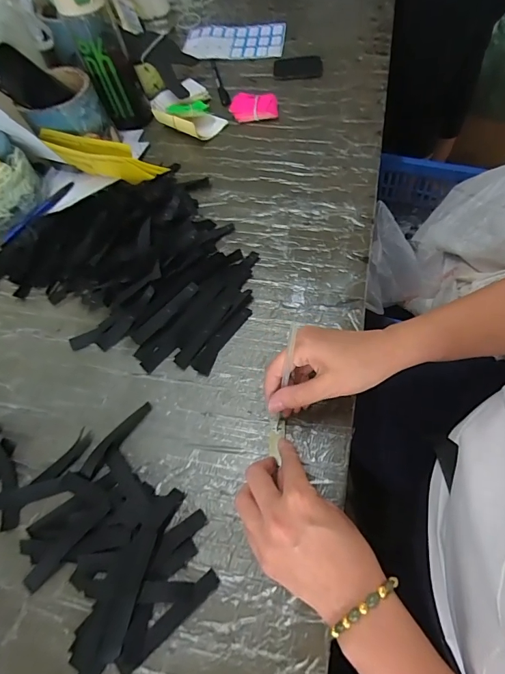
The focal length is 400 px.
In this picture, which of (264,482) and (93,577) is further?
(93,577)

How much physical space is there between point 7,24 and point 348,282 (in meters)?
0.579

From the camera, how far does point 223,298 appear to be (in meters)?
0.462

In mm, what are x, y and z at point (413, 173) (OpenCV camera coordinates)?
(344, -347, 790)

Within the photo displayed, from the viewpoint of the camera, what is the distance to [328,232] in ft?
1.647

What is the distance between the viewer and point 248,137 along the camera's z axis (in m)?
0.612

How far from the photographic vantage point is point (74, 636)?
348 mm

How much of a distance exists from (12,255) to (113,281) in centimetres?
16.5

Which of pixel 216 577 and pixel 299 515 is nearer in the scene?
pixel 299 515

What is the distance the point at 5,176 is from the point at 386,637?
0.629m

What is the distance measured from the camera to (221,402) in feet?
1.381

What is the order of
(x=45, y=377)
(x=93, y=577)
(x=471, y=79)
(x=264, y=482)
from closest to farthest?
(x=264, y=482) → (x=93, y=577) → (x=45, y=377) → (x=471, y=79)

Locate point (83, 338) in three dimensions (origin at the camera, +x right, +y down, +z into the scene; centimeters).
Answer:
(-19.4, 0.0, 48.1)

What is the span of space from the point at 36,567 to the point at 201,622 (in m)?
0.156

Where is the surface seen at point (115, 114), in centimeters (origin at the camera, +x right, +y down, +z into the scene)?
(-21.3, -35.4, 62.7)

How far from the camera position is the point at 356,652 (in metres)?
0.269

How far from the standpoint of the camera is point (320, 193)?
0.536 meters

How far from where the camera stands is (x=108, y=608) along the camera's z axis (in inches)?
13.66

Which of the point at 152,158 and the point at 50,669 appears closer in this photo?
the point at 50,669

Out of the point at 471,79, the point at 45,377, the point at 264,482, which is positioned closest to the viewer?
the point at 264,482

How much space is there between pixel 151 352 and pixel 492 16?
1228mm

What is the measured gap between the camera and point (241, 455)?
393mm

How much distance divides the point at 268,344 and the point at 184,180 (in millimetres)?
302
